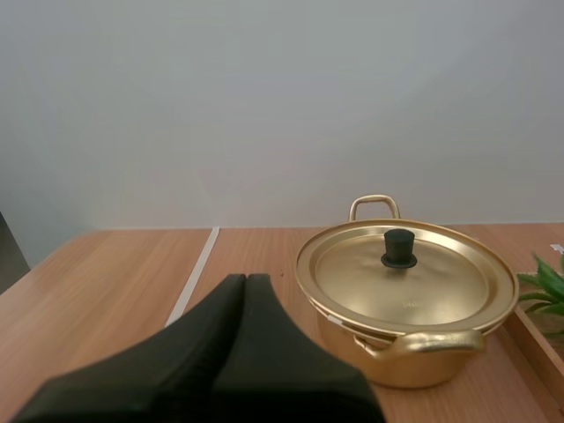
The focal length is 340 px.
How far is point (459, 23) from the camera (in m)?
0.382
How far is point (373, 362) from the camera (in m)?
0.241
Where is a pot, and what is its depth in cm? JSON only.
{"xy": [408, 294], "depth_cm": 25.0}
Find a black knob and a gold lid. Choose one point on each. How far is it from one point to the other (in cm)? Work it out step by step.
Black knob: at (398, 257), depth ~ 27.7 cm
Gold lid: at (459, 288), depth ~ 25.6 cm
Gap across the image ~ 4.5 cm
Depth gap = 27.7 - 25.6 = 2.1 cm
Distance = sqrt(gap across the image**2 + depth gap**2) = sqrt(4.5**2 + 2.1**2) = 5.0 cm
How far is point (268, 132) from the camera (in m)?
0.450
